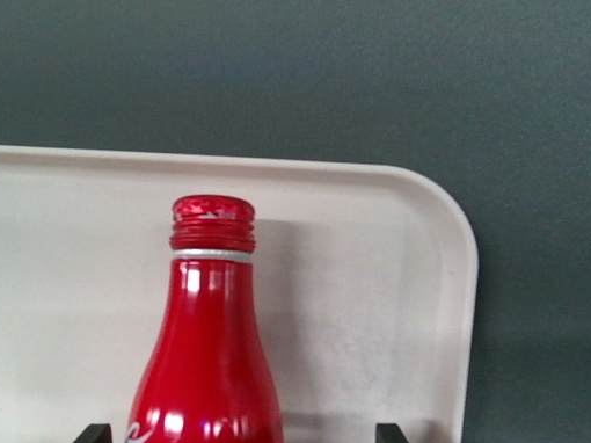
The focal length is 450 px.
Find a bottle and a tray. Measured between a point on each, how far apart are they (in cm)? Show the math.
Bottle: pixel (204, 437), depth ≈ 13.4 cm
Tray: pixel (31, 254), depth ≈ 19.8 cm
Difference across the image ≈ 10.4 cm
Depth difference = 19.8 − 13.4 = 6.4 cm
Distance = √(difference across the image² + depth difference²) = √(10.4² + 6.4²) = 12.2 cm
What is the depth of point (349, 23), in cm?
18.5
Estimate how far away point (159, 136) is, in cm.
19.4
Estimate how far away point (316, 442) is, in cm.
17.6
